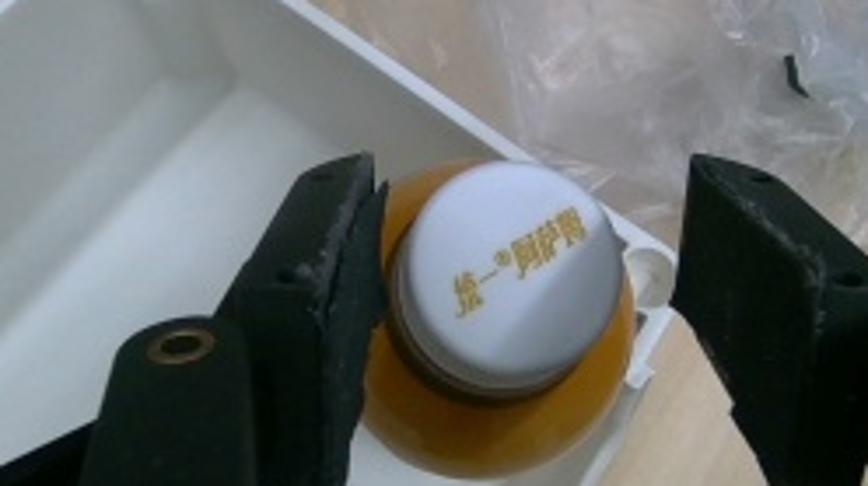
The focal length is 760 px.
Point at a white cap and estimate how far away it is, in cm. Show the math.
Pixel: (509, 267)
Edge pixels: (425, 358), (586, 197)
Apparent size = sqrt((586 - 425)**2 + (358 - 197)**2) = 228 px
Real size ~ 2.8 cm
Distance = focal length * real size / apparent size = 760 * 2.8 / 228 = 9.3 cm
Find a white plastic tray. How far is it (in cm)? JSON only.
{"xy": [36, 208], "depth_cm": 25.4}
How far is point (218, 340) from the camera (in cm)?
6.8
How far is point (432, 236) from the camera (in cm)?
9.0
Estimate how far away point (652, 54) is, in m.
0.231
